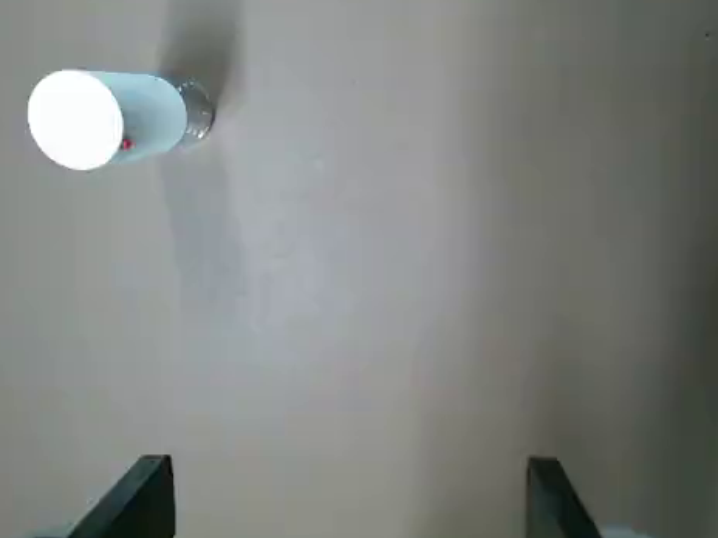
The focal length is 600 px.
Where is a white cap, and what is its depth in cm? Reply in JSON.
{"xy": [71, 112], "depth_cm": 36.3}
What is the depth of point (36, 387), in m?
0.616
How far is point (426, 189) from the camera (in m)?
0.546
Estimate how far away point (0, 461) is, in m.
0.643
